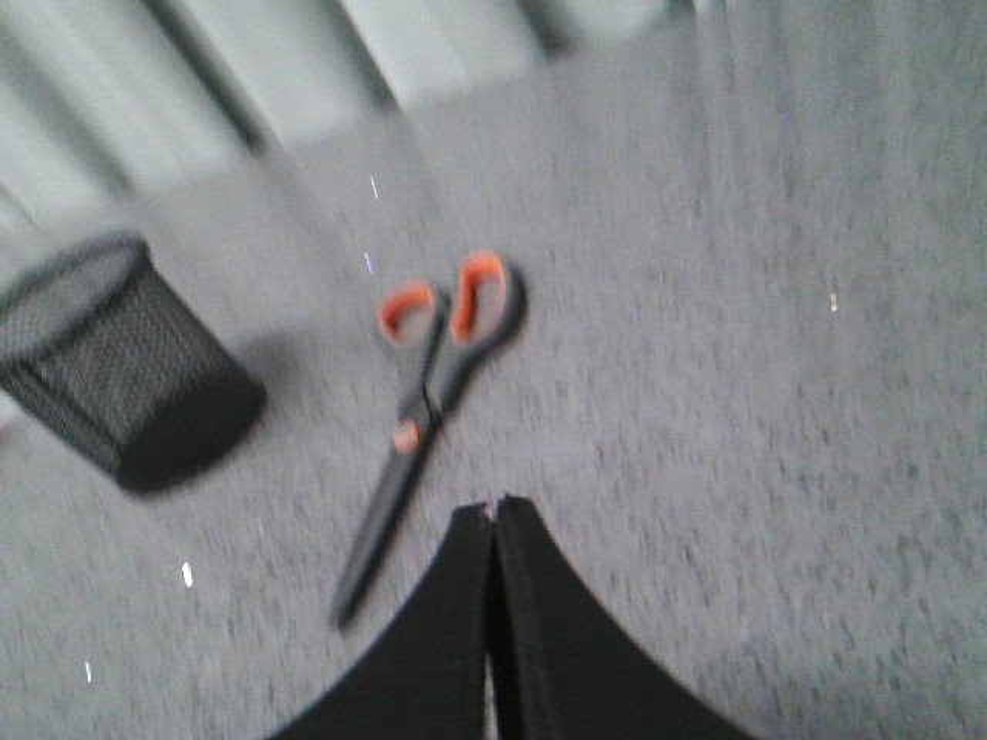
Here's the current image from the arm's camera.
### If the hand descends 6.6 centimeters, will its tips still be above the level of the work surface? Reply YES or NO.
YES

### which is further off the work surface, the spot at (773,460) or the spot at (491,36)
spot at (491,36)

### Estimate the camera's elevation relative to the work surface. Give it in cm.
20.4

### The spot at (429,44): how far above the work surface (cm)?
3.4

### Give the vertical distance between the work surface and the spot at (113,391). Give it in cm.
6.1

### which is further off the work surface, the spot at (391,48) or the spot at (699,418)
spot at (391,48)

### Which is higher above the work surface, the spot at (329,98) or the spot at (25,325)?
spot at (25,325)

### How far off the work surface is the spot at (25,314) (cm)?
8.6

